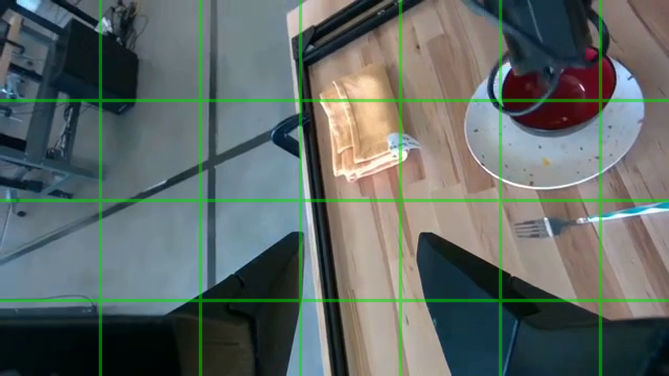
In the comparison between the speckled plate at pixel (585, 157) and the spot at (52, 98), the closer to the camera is the speckled plate at pixel (585, 157).
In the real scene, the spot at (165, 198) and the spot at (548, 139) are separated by 252.5 centimetres, point to point.
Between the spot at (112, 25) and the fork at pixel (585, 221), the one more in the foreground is the fork at pixel (585, 221).
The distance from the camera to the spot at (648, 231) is 37.3 centimetres.
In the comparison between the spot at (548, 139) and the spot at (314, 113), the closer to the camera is the spot at (548, 139).
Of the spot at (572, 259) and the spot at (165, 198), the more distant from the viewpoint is the spot at (165, 198).
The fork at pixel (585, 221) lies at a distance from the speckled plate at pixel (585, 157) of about 8.3 centimetres.
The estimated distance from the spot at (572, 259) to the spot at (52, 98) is 379.4 centimetres.
